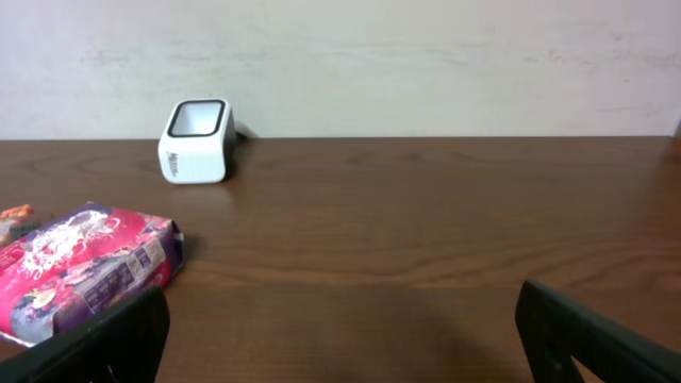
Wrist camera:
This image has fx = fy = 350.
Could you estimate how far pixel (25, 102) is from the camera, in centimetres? 59.9
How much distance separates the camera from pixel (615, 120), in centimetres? 57.0
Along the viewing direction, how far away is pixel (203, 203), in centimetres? 44.5
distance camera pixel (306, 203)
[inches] 17.2
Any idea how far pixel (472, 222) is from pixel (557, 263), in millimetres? 91
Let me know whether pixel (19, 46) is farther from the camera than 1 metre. No
